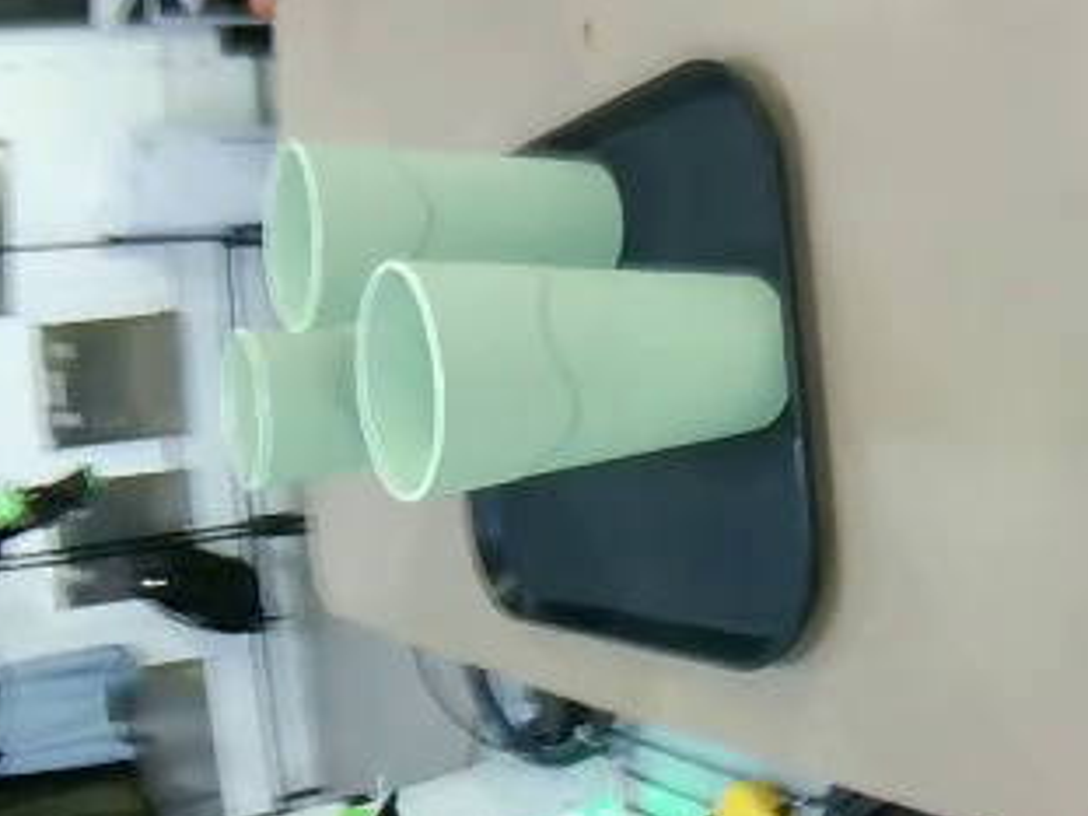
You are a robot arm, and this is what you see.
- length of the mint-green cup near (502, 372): 0.169 meters
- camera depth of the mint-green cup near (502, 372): 0.426 meters
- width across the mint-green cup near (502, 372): 0.070 meters
